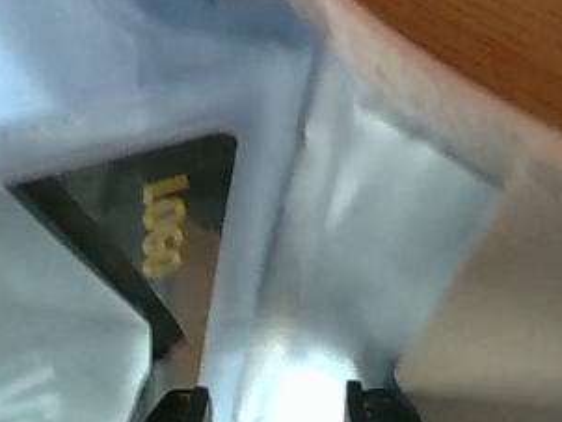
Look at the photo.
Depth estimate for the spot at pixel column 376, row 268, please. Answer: About 0.080 metres.
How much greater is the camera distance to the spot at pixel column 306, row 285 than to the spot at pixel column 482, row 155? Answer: About 0.026 metres.
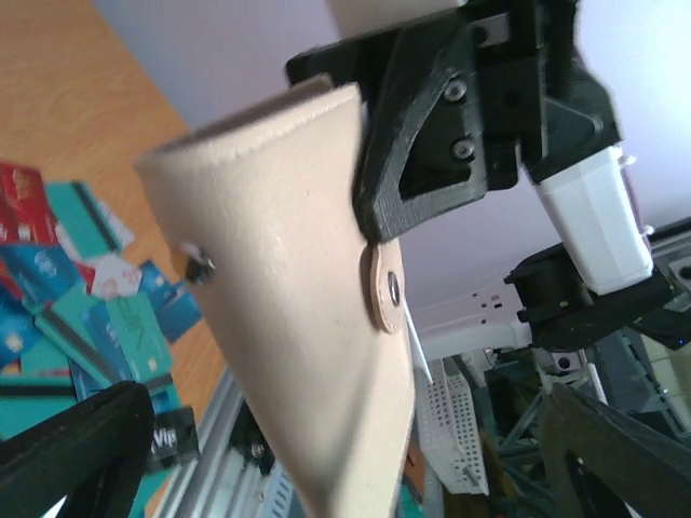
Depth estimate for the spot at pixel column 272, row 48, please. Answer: About 0.622 metres.
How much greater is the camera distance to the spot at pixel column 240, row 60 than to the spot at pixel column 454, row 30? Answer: About 0.503 metres.
